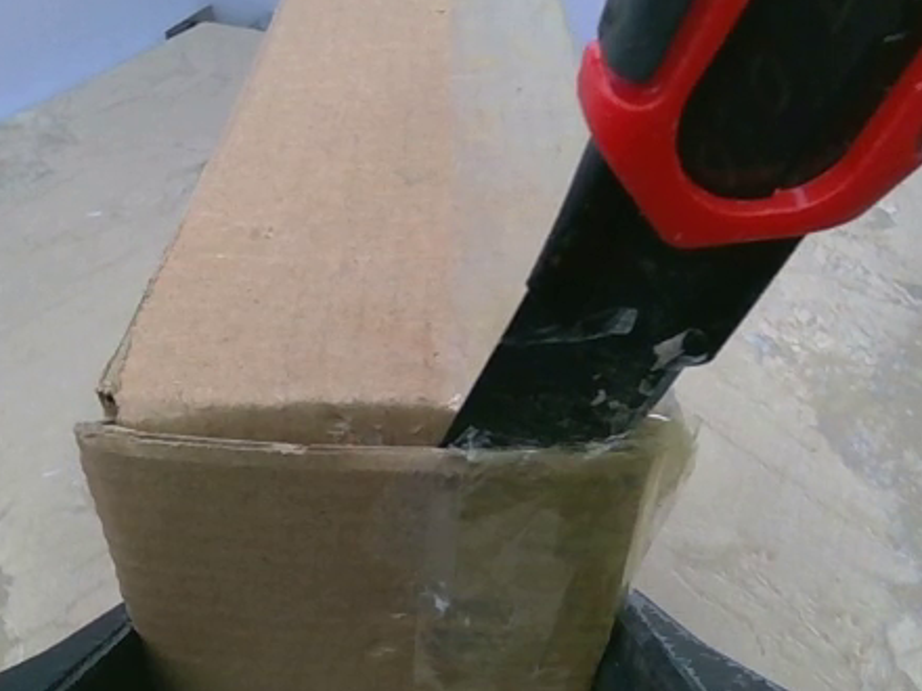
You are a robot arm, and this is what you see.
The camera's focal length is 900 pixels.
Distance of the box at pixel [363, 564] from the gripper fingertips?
Roughly 46 millimeters.
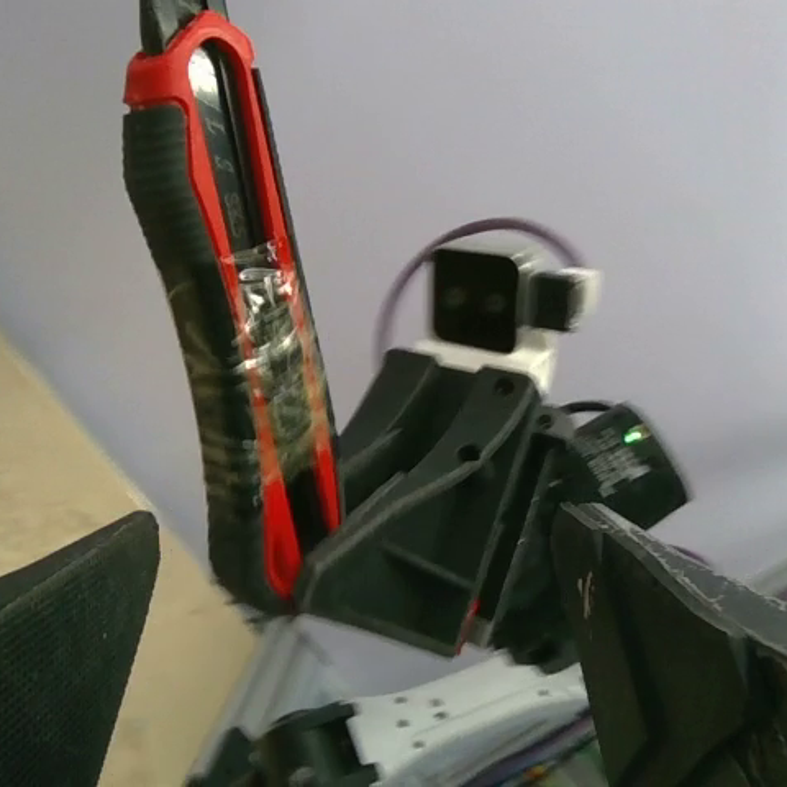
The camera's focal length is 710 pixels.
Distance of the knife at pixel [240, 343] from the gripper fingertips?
Roughly 44 millimeters.
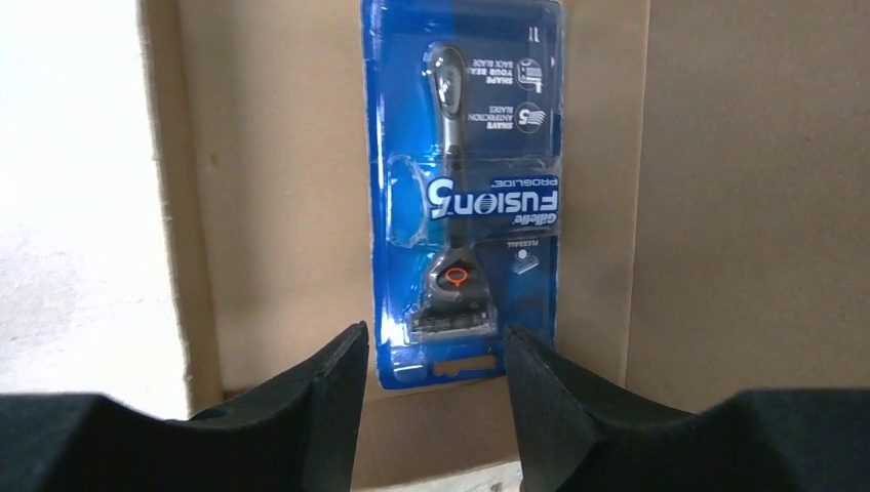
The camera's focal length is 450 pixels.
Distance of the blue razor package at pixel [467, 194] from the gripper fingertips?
Roughly 74 millimeters.
